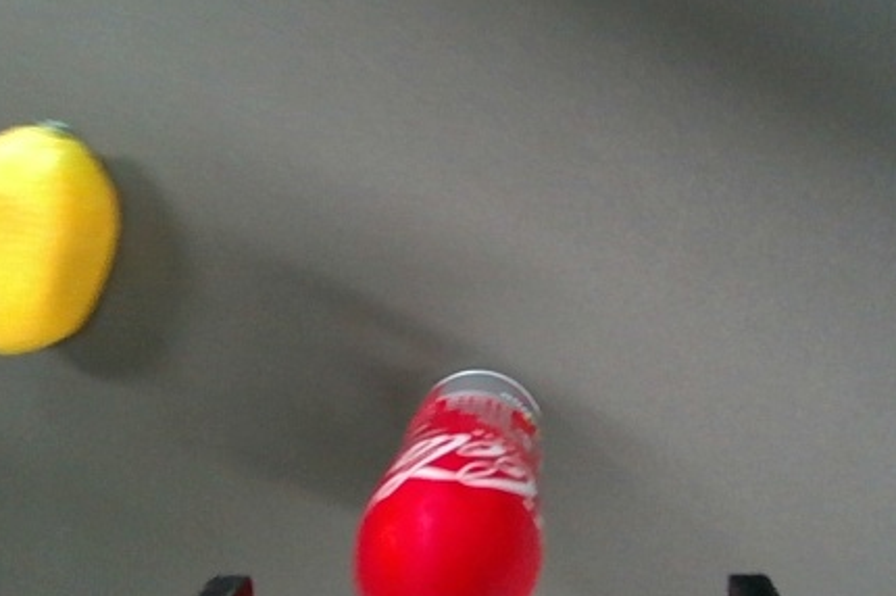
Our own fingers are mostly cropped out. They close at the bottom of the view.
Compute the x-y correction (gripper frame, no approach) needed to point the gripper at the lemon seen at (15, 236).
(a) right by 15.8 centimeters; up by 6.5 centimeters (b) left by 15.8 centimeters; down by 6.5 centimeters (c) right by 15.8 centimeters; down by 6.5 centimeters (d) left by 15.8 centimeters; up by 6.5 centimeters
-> d
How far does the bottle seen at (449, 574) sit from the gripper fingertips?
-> 1.9 centimeters
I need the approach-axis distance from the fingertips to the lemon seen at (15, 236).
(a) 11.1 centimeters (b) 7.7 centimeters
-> a
